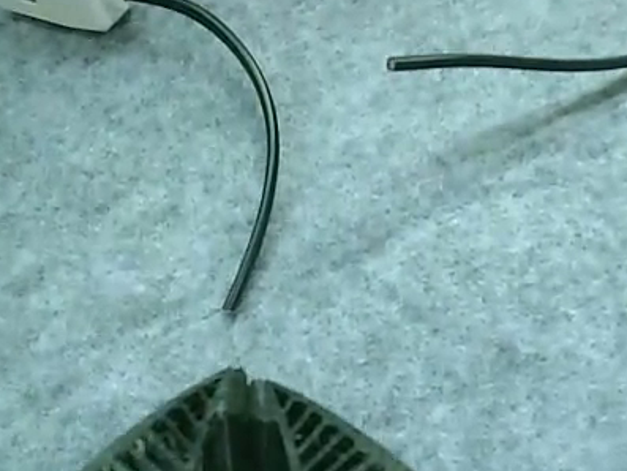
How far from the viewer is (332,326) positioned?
0.178 m

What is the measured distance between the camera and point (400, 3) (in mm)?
229

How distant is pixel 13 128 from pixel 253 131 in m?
0.082

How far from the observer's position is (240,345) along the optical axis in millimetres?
181

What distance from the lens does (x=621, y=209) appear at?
0.179 metres

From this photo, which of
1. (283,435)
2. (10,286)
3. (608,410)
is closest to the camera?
(283,435)

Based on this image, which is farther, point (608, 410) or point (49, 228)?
point (49, 228)

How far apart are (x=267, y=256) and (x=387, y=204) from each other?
0.116 feet

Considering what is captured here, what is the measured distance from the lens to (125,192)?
8.36 inches

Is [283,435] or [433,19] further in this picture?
[433,19]

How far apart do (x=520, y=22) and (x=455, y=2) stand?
22 millimetres

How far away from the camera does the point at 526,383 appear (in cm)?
16.2

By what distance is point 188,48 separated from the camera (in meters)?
0.237

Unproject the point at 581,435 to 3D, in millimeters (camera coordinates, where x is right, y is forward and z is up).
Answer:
(58, 154, -44)

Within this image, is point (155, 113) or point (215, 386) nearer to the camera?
point (215, 386)

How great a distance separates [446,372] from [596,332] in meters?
0.036

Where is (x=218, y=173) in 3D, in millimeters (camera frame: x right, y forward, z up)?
(-28, 209, 18)

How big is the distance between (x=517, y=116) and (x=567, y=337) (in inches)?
2.60

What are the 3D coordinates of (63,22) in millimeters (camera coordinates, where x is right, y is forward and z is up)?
(-86, 249, 73)

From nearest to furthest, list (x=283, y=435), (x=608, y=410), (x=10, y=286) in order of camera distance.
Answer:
(x=283, y=435)
(x=608, y=410)
(x=10, y=286)

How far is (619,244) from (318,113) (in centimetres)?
9.2

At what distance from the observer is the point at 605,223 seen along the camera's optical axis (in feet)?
0.583

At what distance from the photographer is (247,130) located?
21.5 cm
